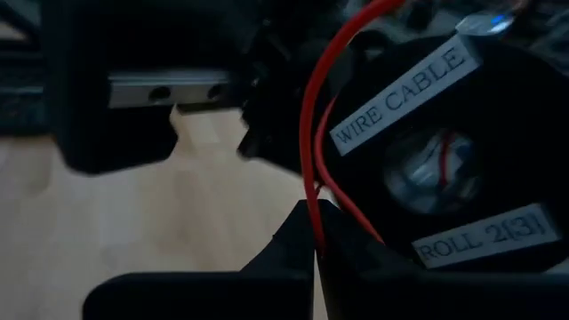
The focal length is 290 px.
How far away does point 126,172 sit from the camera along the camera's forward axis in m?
0.367

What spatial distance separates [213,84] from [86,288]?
262 mm

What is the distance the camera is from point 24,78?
43.0 centimetres

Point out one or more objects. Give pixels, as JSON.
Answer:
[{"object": "cord", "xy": [308, 151]}]

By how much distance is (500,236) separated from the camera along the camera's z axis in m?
0.078

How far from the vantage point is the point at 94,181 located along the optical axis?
1.131ft

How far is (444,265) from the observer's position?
0.280 ft

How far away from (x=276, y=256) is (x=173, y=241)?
0.941 ft

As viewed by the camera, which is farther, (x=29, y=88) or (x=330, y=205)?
(x=29, y=88)

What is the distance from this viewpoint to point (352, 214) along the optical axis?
0.090m

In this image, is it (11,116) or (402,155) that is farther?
(11,116)

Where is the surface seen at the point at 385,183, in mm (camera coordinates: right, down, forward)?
(31, 7, 92)

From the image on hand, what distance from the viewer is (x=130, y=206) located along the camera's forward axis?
333 mm

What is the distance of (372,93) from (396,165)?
0.024 metres

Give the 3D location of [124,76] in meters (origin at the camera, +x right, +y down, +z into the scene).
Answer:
(-0.042, -0.022, 0.074)

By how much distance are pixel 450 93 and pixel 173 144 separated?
97mm

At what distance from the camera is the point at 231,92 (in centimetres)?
11.6
